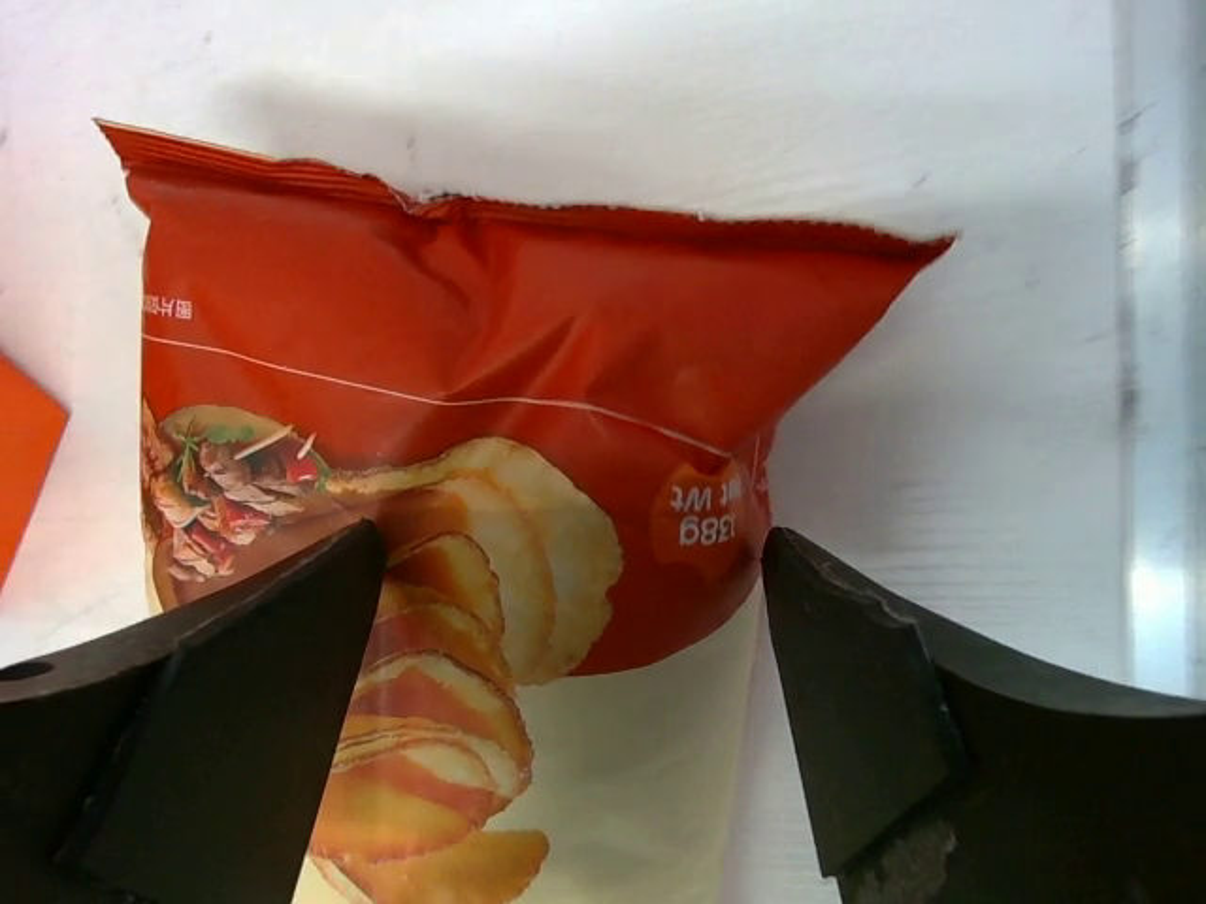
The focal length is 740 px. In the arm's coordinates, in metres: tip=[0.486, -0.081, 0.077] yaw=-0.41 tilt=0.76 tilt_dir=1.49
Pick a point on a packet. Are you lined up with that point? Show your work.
Packet: pixel (547, 390)
Spot straight below the gripper: (572, 545)
Gap right in the image ≈ 0.000 m
Gap up in the image ≈ 0.032 m
Image right, in the arm's axes = (cos(yaw), sin(yaw)) = (cos(-0.41), sin(-0.41)) = (0.917, -0.399)
Image up, in the arm's axes = (-sin(yaw), cos(yaw)) = (0.399, 0.917)
Move = gap right × image right + gap up × image up = 0.000 × (0.917, -0.399) + 0.032 × (0.399, 0.917) = (0.013, 0.029) m
Goal = tip + move = (0.486, -0.081) + (0.013, 0.029) = (0.499, -0.052) m
Distance to move = √(0.013² + 0.029²) = 0.032 m
Lined up (within 0.02 m)? 0.032 ≥ 0.02, so no
